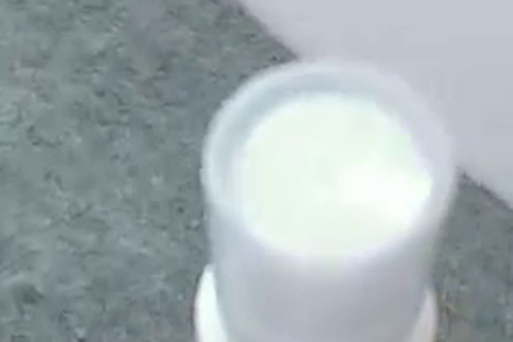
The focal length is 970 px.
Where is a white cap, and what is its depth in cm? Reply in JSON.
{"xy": [327, 156], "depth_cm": 7.1}
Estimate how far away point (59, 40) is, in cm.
37.4
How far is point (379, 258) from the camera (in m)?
0.070
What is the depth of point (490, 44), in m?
0.348
